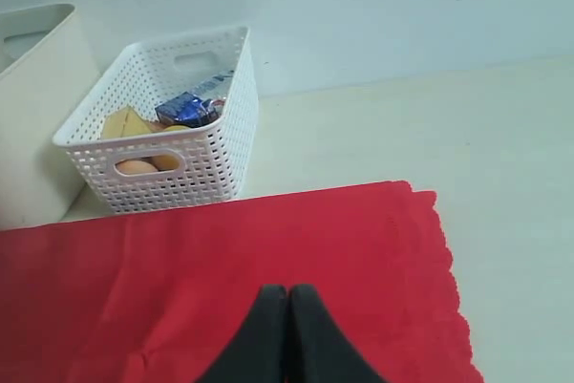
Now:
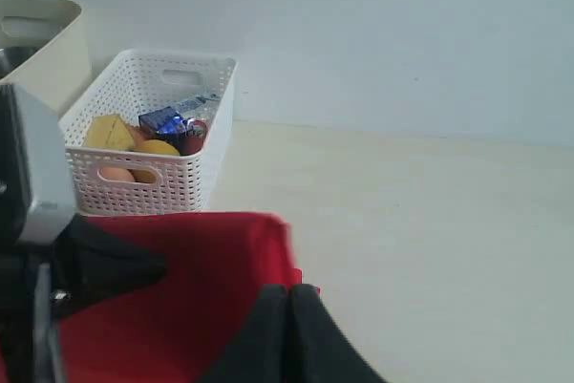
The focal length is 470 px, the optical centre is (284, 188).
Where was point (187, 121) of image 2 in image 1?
[208, 103]
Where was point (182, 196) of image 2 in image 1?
[212, 177]
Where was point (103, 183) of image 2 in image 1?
[124, 180]
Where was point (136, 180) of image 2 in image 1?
[158, 169]
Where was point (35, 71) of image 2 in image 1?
[31, 72]
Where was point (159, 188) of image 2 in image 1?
[185, 173]
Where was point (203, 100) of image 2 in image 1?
[221, 78]
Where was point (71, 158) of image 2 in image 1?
[82, 157]
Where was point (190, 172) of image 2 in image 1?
[213, 146]
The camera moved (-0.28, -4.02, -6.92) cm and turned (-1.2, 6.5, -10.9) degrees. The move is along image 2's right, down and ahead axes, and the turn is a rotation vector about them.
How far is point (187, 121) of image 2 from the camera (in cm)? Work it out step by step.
Match in image 1: (208, 103)
Lens distortion: small
Without the rotation = (208, 103) rotated by (1.2, -6.5, 10.9) degrees = (171, 72)
Parallax in y = 72 − 121 = -49 px
Pixels from centre = 72 − 188 = -116 px
Depth = (focal length × move down − pixels from centre × move ahead) / parallax = (470 × (-4.02) − (-116) × (-6.92)) / (-49) = (-1889.4 − 802.72) / (-49) = -2692.12 / (-49) = 54.9 cm
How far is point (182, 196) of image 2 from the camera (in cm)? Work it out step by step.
Match in image 1: (212, 177)
Lens distortion: small
Without the rotation = (212, 177) rotated by (1.2, -6.5, 10.9) degrees = (161, 148)
Parallax in y = 148 − 196 = -48 px
Pixels from centre = 148 − 188 = -40 px
Depth = (focal length × move down − pixels from centre × move ahead) / parallax = (470 × (-4.02) − (-40) × (-6.92)) / (-48) = (-1889.4 − 276.8) / (-48) = -2166.2 / (-48) = 45.1 cm
